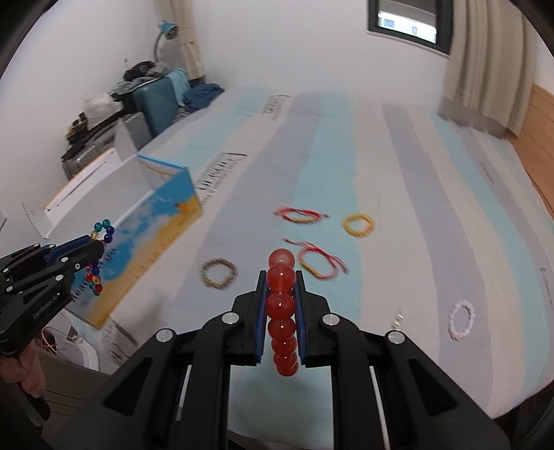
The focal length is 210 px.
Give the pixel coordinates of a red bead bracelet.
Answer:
(281, 305)

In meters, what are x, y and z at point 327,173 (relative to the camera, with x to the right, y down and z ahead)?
(0.117, -0.139, 0.547)

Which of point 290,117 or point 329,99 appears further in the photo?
point 329,99

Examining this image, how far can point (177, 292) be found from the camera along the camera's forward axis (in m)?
0.317

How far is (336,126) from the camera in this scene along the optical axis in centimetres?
76.4

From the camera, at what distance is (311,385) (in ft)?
0.742

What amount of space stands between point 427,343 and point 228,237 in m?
0.403

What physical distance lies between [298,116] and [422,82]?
0.771 metres

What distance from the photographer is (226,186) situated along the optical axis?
0.513m

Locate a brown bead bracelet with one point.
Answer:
(219, 273)

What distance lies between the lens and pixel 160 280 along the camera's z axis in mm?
329

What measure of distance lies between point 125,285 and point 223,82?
49.83 inches

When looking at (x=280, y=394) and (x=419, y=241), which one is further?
(x=419, y=241)

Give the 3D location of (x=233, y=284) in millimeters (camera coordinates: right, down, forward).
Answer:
(-80, 95, 331)

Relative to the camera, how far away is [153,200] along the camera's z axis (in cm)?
31.1

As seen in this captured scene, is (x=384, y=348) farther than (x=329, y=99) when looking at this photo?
No

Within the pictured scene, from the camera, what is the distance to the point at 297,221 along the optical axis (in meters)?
0.421

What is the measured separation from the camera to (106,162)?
522mm

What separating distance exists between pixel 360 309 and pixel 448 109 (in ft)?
4.245

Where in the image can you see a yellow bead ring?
(358, 225)

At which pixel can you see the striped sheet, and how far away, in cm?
(398,194), 48.7 cm
